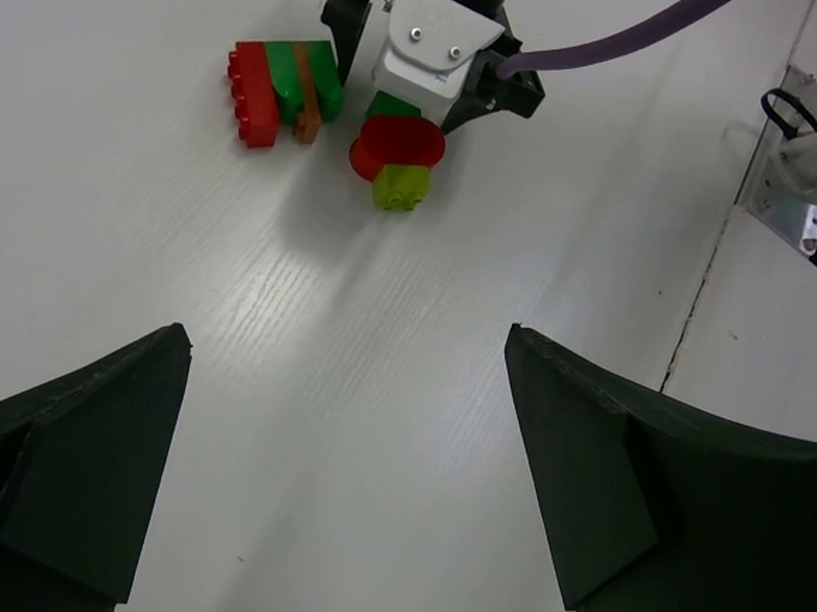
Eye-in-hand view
Prompt: I want to know how far the green brick near (400, 187) is from the camera. Roughly is fine.
Response: I'd estimate 38 centimeters.

Prompt: Give the lateral move that would center the gripper on the green brick near (400, 187). Roughly is fine.
Response: For the green brick near (400, 187): 3 centimeters right.

